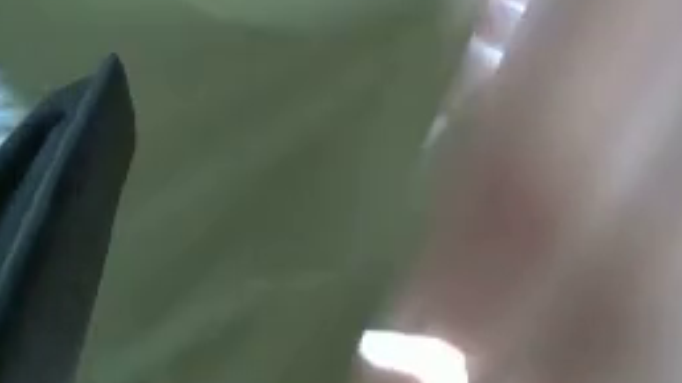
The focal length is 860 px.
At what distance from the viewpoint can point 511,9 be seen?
2.745 ft

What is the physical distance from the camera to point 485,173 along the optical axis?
101.1cm

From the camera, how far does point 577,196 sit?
3.082ft

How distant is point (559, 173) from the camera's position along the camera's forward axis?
935 millimetres

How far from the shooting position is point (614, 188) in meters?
0.90

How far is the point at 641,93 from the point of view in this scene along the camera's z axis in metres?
0.80

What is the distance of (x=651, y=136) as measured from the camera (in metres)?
0.82

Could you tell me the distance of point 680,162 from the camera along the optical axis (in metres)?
0.82

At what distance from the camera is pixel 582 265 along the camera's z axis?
3.280 ft
